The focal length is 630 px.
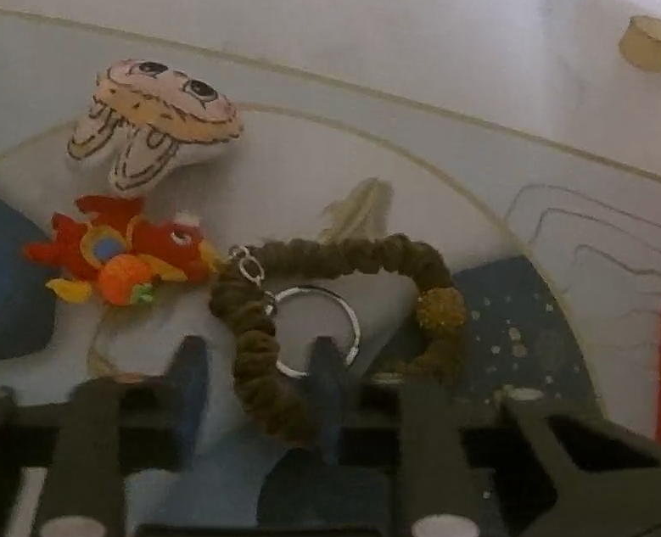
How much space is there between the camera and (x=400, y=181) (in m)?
0.219

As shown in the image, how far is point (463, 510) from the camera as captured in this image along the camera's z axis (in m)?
0.065

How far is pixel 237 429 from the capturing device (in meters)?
0.172

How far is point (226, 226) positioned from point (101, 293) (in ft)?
0.154

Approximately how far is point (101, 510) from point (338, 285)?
0.140m

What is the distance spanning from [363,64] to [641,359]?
0.155 meters

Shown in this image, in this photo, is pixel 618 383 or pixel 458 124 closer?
pixel 618 383

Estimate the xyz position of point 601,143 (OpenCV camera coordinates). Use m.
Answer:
(0.113, -0.049, 0.242)

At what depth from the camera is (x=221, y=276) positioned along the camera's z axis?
184 millimetres

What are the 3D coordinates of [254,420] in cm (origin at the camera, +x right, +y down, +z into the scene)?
(-2.0, 4.2, 17.0)

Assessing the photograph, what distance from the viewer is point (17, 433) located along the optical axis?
8.0cm

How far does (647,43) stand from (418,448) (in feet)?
0.871

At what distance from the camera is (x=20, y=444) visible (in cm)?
8.1

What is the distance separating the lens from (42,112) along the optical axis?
21.5 cm

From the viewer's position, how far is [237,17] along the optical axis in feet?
0.821

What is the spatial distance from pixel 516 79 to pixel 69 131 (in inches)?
7.18

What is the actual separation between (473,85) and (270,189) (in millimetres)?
100

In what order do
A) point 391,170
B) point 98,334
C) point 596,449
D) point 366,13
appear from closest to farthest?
point 596,449, point 98,334, point 391,170, point 366,13

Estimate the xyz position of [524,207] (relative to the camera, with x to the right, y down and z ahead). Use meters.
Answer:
(0.071, -0.021, 0.221)

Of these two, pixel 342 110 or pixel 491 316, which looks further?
pixel 342 110

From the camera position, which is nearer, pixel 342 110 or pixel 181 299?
pixel 181 299

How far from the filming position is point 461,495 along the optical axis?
0.068 metres

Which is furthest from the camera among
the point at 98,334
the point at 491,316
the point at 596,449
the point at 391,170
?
the point at 391,170
